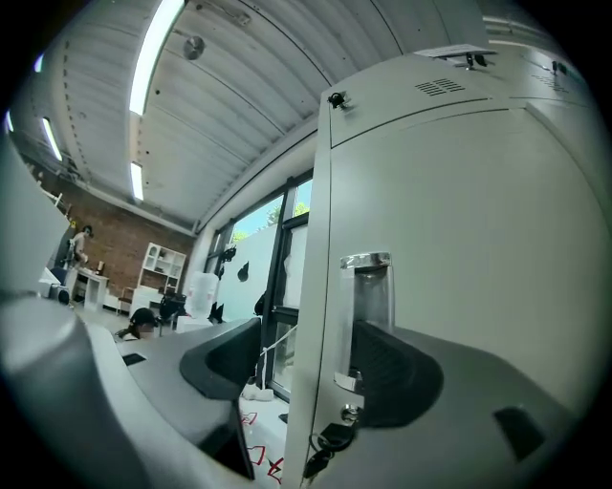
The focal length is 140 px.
### Given the spot at pixel (176, 183) and the spot at pixel (303, 133), return the one closer to the camera.
the spot at pixel (303, 133)

### Given the spot at pixel (438, 224) and the spot at pixel (281, 178), return the one closer to the camera.
the spot at pixel (438, 224)

### Given the spot at pixel (192, 183) and the spot at pixel (364, 221), return the one closer to the camera.
the spot at pixel (364, 221)

### How far into the scene is the spot at pixel (222, 185), counting from the camera? Report lengths in feet.
around 7.4 feet

